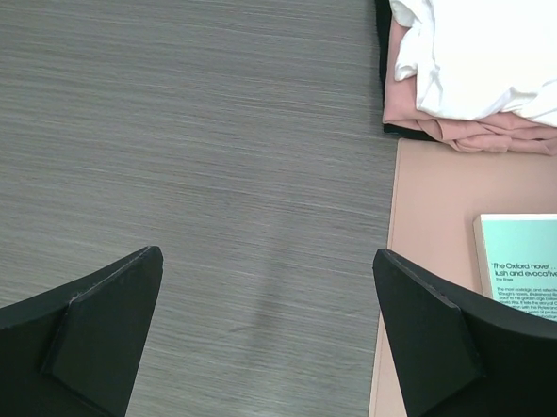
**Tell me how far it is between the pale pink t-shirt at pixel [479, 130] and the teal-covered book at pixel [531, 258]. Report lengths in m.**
0.129 m.

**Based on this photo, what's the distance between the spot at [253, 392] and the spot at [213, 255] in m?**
0.133 m.

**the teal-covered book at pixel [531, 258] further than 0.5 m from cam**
Nope.

